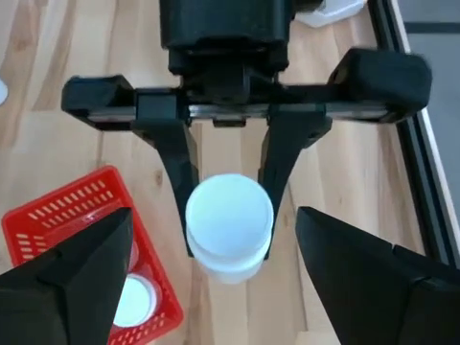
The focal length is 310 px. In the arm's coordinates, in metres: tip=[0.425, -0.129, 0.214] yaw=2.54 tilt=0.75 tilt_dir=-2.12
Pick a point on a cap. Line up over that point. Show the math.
Cap: at (135, 310)
Where the gripper would land: (221, 232)
Offset right in the picture ≈ -0.061 m
Offset up in the picture ≈ -0.033 m
Picture right, in the arm's axes = (cos(yaw), sin(yaw)) = (cos(2.54), sin(2.54)) = (-0.824, 0.566)
Picture up, in the arm's axes = (-sin(yaw), cos(yaw)) = (-0.566, -0.824)
Move = offset right × picture right + offset up × picture up = -0.061 × (-0.824, 0.566) + (-0.033) × (-0.566, -0.824) = (0.069, -0.007) m
Goal = tip + move = (0.425, -0.129) + (0.069, -0.007) = (0.494, -0.136) m
Distance to move = √(0.069² + (-0.007)²) = 0.069 m
Lined up before the move (within 0.02 m)? 0.069 ≥ 0.02, so no
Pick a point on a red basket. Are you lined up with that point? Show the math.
Red basket: at (39, 224)
Where the gripper would land: (221, 232)
Offset right in the picture ≈ -0.173 m
Offset up in the picture ≈ 0.044 m
Picture right, in the arm's axes = (cos(yaw), sin(yaw)) = (cos(2.54), sin(2.54)) = (-0.824, 0.566)
Picture up, in the arm's axes = (-sin(yaw), cos(yaw)) = (-0.566, -0.824)
Move = offset right × picture right + offset up × picture up = -0.173 × (-0.824, 0.566) + 0.044 × (-0.566, -0.824) = (0.118, -0.134) m
Goal = tip + move = (0.425, -0.129) + (0.118, -0.134) = (0.543, -0.263) m
Distance to move = √(0.118² + (-0.134)²) = 0.179 m
Lined up (within 0.02 m)? 0.179 ≥ 0.02, so no
